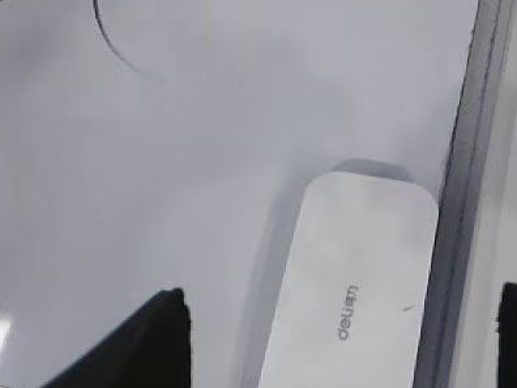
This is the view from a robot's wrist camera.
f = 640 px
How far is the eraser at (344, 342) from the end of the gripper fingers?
14.2 centimetres
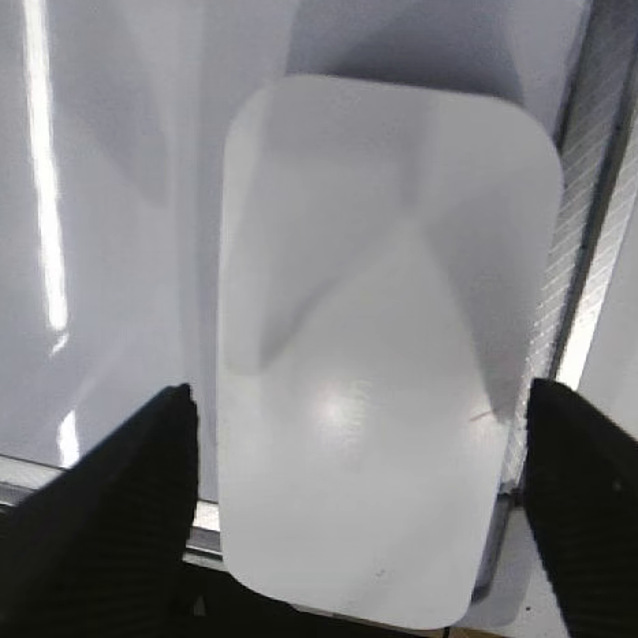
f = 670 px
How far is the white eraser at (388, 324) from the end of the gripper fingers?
2.1 centimetres
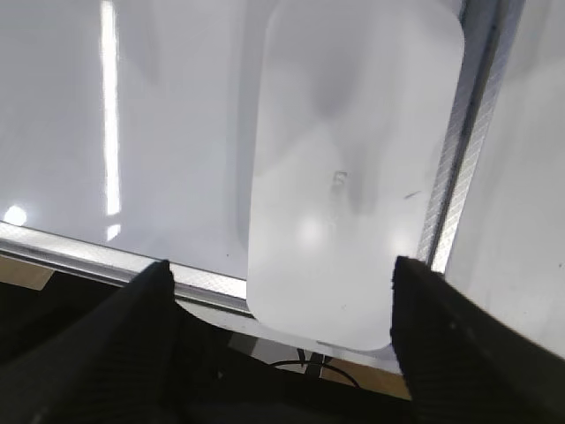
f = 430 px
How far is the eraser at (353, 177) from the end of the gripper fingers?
4.7 centimetres
